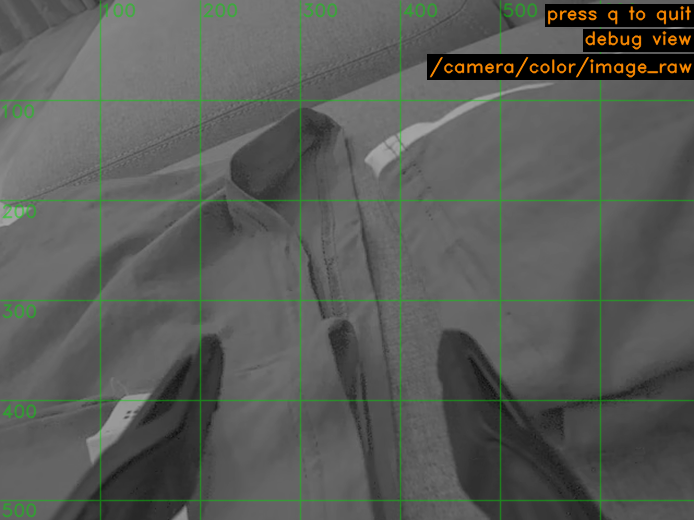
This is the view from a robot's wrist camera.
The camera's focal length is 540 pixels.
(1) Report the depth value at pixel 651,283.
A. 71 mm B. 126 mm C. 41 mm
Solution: B.
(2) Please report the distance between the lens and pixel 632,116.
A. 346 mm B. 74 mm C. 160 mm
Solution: C.
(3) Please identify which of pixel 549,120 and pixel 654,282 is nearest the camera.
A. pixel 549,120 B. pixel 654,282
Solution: B.
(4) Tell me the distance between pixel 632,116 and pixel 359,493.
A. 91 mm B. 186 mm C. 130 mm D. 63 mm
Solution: C.
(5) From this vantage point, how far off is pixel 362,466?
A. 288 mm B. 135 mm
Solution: B.
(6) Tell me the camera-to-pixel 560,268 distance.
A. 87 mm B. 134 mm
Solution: B.
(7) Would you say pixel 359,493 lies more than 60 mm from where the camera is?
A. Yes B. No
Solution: A.
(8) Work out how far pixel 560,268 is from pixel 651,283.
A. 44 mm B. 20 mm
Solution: B.
